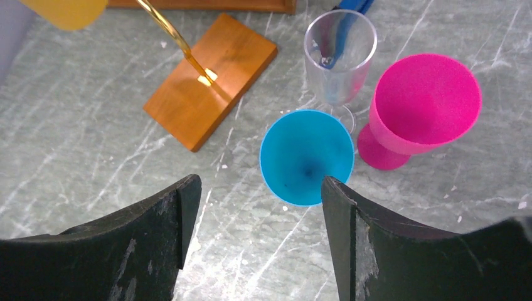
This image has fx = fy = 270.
### Which side of the blue cup at pixel column 307, row 147, right or left from the camera's view, is farther from the pink cup at pixel column 425, row 106 for a hand to reach in? Format: JSON
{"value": "left"}

### From the camera's view, which way should the blue cup at pixel column 307, row 147 be slid if it is meant to get closer to the pink cup at pixel column 425, row 106 sideways: left or right? Format: JSON
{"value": "right"}

